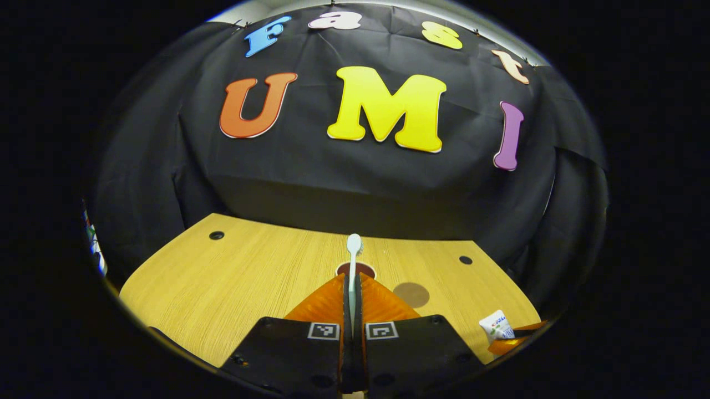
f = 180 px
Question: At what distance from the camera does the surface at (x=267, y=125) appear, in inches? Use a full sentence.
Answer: The z-distance from the camera to the surface at (x=267, y=125) is 17.5 inches.

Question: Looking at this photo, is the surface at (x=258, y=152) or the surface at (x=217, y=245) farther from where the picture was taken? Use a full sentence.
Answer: Of the surface at (x=258, y=152) and the surface at (x=217, y=245), the camera is farther from the surface at (x=258, y=152).

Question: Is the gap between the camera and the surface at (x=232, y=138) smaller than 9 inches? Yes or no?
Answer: no

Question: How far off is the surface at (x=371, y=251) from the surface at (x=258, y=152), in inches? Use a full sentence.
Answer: The surface at (x=371, y=251) lies at a distance from the surface at (x=258, y=152) of about 18.8 inches.

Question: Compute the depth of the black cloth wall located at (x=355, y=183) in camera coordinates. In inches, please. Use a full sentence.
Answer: The black cloth wall located at (x=355, y=183) has a depth from the camera of 19.4 inches.

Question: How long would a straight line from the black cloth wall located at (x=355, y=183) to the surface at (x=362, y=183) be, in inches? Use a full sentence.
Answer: Between the black cloth wall located at (x=355, y=183) and the surface at (x=362, y=183), the distance is 0.8 inches.

